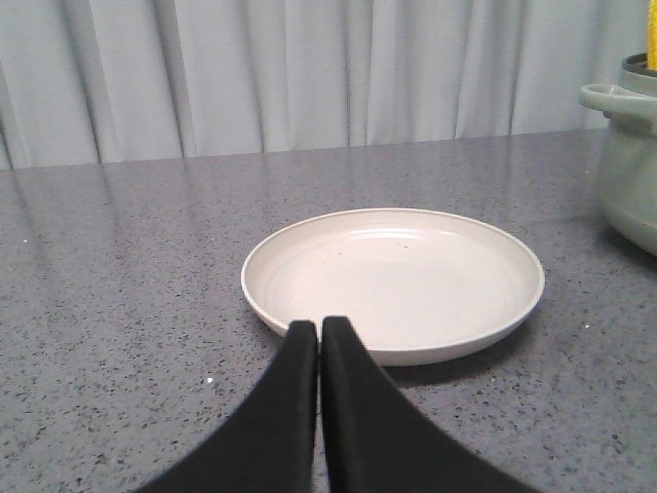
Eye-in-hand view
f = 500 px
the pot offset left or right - 8.8 inches right.
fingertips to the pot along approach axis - 9.5 inches.
